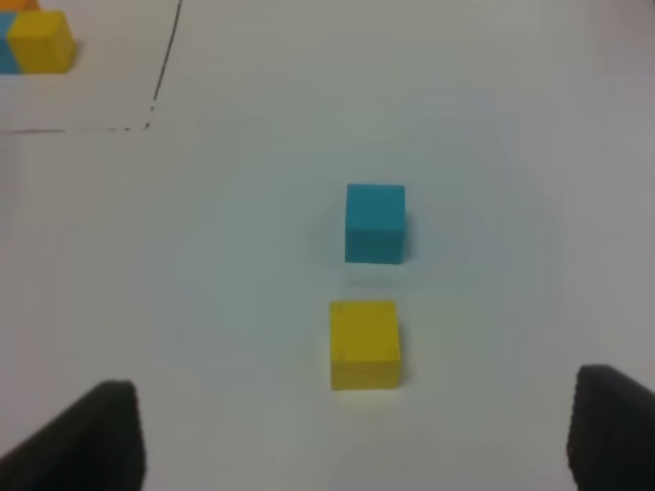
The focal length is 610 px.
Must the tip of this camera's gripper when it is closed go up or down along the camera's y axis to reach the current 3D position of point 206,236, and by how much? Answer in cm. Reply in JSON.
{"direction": "up", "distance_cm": 4.0}

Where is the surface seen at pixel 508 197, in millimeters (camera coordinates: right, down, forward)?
(138, -39, 468)

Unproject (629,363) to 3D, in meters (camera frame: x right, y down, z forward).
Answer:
(0.184, 0.069, 0.376)

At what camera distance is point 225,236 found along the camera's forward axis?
17.98 inches

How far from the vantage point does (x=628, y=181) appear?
471 millimetres

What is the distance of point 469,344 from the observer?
15.37 inches

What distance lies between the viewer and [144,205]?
0.48 meters

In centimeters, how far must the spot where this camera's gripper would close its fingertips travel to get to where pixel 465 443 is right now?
25.5

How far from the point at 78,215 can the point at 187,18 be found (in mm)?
278

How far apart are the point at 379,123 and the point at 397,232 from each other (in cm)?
15.8

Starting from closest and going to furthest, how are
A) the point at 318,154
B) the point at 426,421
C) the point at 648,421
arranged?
the point at 648,421, the point at 426,421, the point at 318,154

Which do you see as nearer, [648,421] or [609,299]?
[648,421]

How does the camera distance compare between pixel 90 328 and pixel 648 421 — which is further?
pixel 90 328

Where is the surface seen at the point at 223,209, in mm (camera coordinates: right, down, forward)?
(-78, -31, 474)

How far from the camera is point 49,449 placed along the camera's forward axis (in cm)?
9.0

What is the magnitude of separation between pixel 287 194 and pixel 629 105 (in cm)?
30.2

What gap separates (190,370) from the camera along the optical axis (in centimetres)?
38.7

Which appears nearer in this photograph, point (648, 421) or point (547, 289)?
point (648, 421)

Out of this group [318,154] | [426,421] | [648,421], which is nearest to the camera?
[648,421]

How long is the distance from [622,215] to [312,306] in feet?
0.77

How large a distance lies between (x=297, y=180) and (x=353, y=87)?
128mm

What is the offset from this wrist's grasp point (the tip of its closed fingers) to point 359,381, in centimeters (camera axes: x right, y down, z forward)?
(1.6, 4.8, 24.8)

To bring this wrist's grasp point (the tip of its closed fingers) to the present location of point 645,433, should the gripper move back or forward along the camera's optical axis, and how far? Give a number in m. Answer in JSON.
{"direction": "back", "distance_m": 0.026}

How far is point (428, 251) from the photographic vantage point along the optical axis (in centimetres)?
44.0

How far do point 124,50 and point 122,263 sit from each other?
0.27 meters

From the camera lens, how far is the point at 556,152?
1.627 ft

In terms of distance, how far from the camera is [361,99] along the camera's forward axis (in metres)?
0.55
